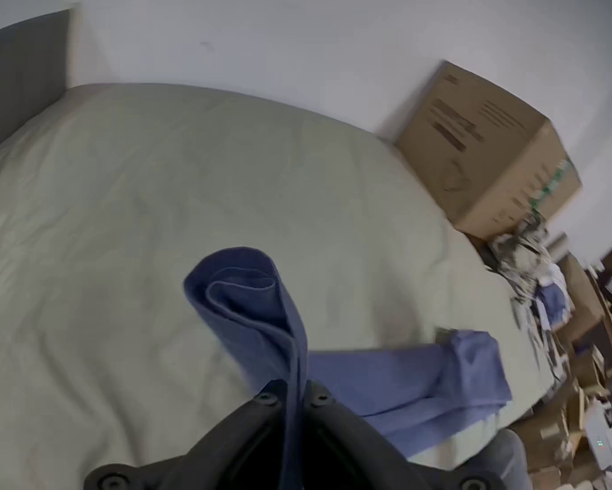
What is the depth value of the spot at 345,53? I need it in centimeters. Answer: About 81.5 centimeters from the camera.
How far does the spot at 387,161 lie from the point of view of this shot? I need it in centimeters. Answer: I'd estimate 89.8 centimeters.
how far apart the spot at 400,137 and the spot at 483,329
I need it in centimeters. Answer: Close to 95.3 centimeters.
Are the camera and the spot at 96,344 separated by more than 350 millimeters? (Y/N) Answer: N
